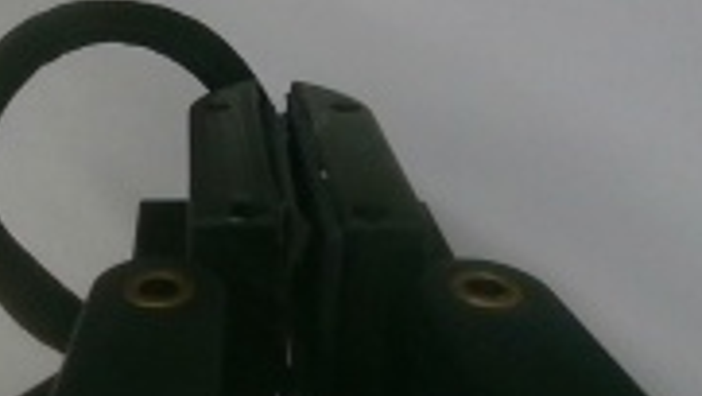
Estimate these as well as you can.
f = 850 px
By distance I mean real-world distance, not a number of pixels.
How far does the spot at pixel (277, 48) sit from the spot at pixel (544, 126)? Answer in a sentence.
A string stretched from the spot at pixel (544, 126) to the spot at pixel (277, 48) would measure 6.9 centimeters.
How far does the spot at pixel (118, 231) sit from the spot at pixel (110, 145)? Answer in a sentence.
A string stretched from the spot at pixel (110, 145) to the spot at pixel (118, 231) would measure 2.2 centimeters.
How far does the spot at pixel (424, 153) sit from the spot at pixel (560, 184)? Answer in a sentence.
A string stretched from the spot at pixel (560, 184) to the spot at pixel (424, 153) would measure 3.3 centimeters.
